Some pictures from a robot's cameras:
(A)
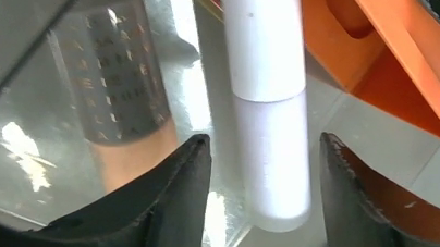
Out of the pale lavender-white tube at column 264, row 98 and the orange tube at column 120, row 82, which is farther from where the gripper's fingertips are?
orange tube
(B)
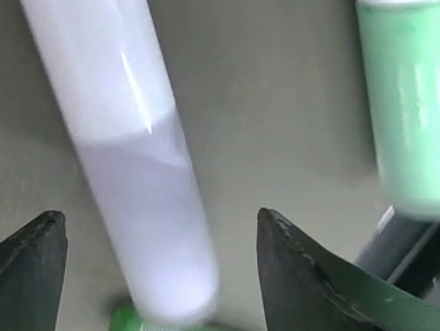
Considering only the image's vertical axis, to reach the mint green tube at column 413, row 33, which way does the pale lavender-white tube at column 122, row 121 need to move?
up
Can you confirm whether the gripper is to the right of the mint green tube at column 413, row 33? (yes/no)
no
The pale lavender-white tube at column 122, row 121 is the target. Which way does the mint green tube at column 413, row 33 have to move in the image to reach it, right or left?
left
